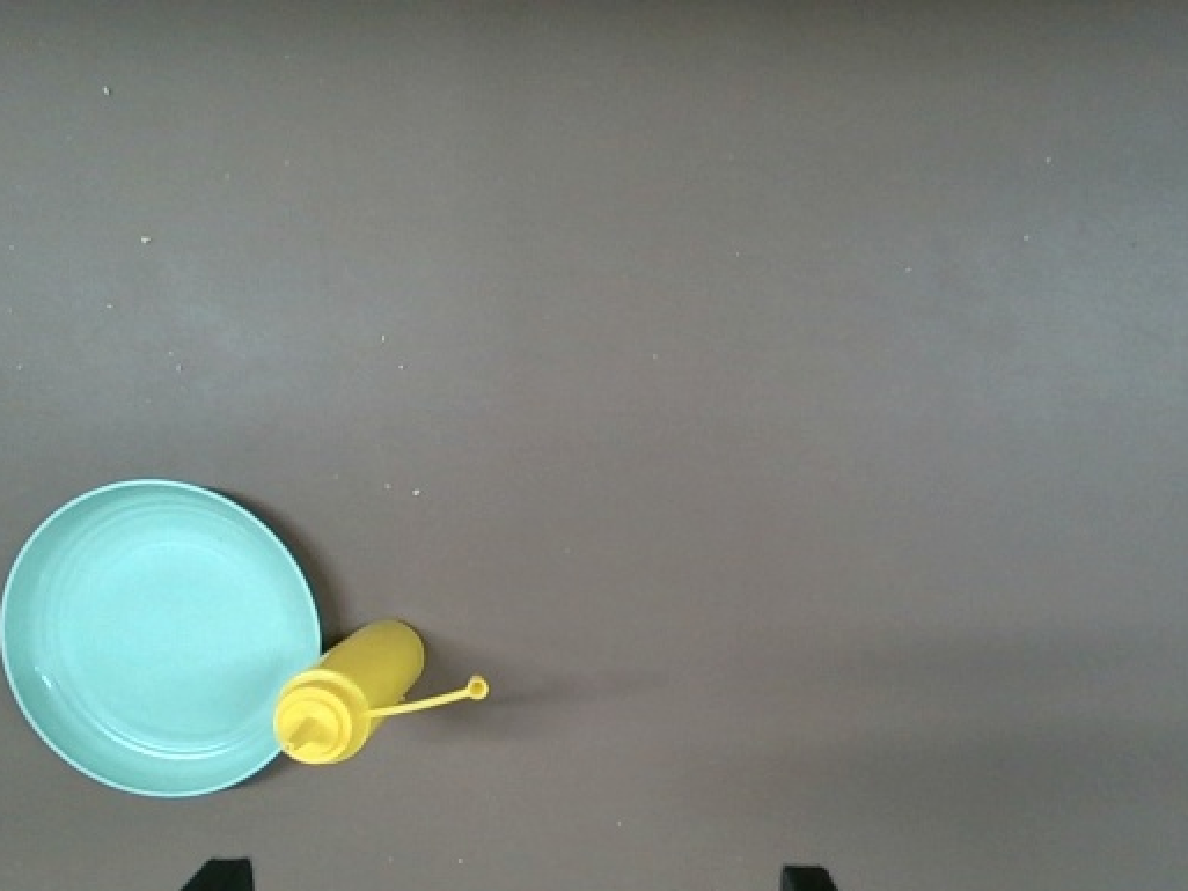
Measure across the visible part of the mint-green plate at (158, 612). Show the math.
True size ≈ 19.7 cm
Edges: (95, 777), (214, 493)
Apparent size = √((214 - 95)² + (777 - 493)²) = 308 px
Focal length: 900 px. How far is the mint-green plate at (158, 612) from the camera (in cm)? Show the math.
Distance from the camera = focal length · true size / apparent size = 900 · 19.7 / 308 = 57.6 cm
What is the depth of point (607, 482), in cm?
55.2
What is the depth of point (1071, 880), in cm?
57.9
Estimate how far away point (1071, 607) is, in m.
0.56
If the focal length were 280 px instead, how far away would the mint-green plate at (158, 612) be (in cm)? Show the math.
Distance from the camera = focal length · true size / apparent size = 280 · 19.7 / 308 = 17.9 cm
